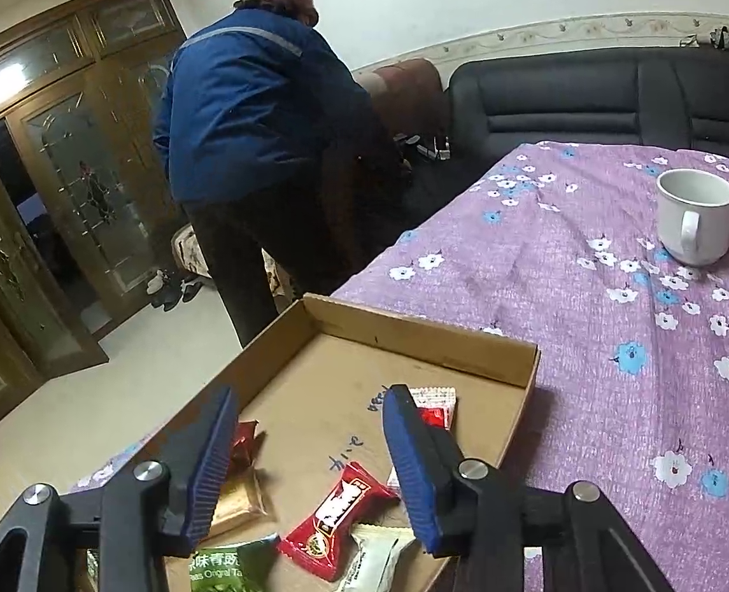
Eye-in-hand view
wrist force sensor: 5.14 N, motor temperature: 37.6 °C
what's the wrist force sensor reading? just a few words it reads 5.14 N
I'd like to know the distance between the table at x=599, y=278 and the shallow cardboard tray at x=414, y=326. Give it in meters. 0.175 metres.
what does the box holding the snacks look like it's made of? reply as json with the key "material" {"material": "cardboard"}
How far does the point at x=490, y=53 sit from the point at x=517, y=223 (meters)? 1.491 metres.
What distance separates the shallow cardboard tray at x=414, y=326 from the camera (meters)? 0.275 metres.
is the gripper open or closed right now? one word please open
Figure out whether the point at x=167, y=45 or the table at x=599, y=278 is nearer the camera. The table at x=599, y=278.
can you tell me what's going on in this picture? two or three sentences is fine a gripper is held over a shallow box with a few wrapped snacks in it, sitting on a surface with a purple flowery cloth and a white mug. behind it, someone in a blue jacket is standing by a black sofa. there are wooden doors with glass panels on the left.
